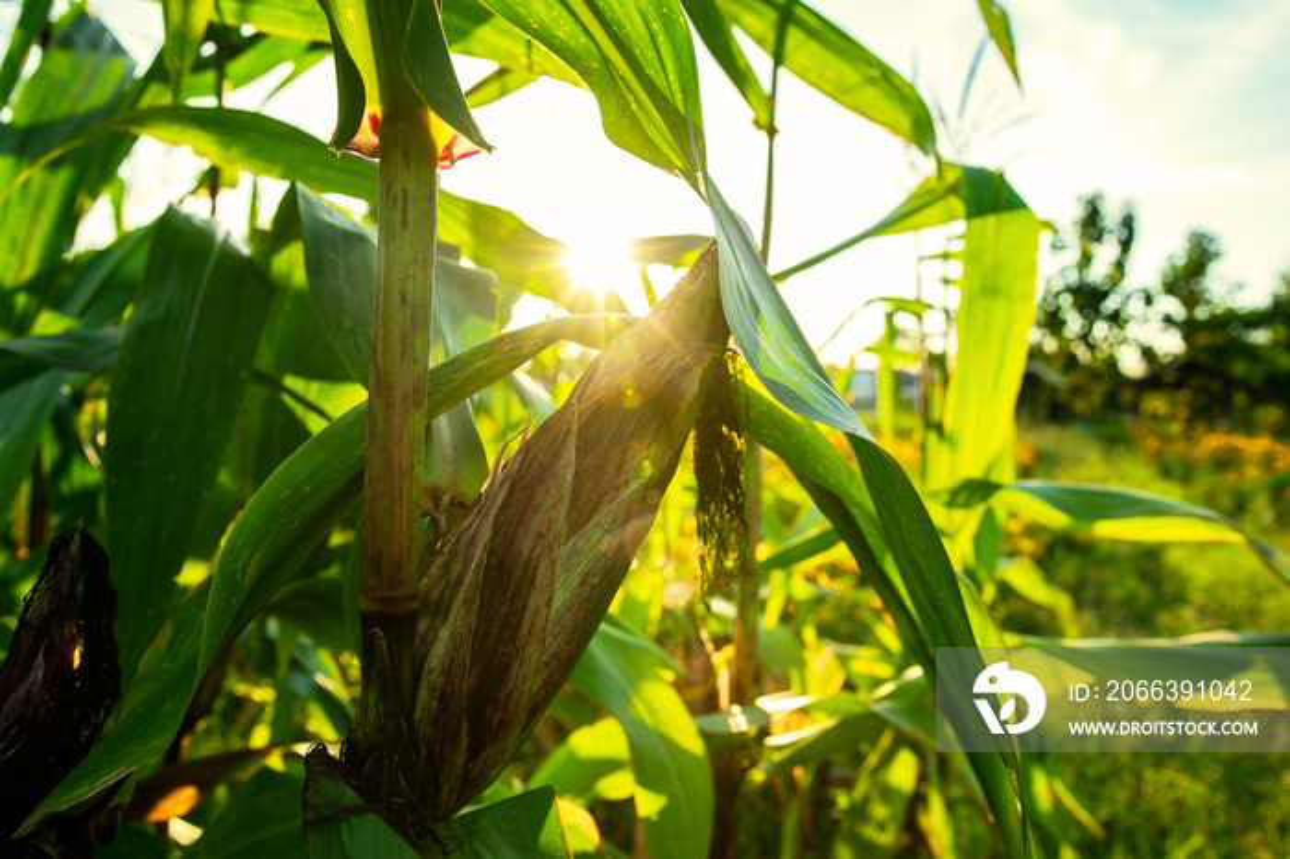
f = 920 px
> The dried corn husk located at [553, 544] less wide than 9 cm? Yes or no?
yes
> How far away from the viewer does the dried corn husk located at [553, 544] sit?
34.3 cm
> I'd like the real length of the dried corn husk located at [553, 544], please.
23.9 cm
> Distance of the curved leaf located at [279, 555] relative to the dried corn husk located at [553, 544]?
12.0 cm
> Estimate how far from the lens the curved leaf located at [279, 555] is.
37.5 cm
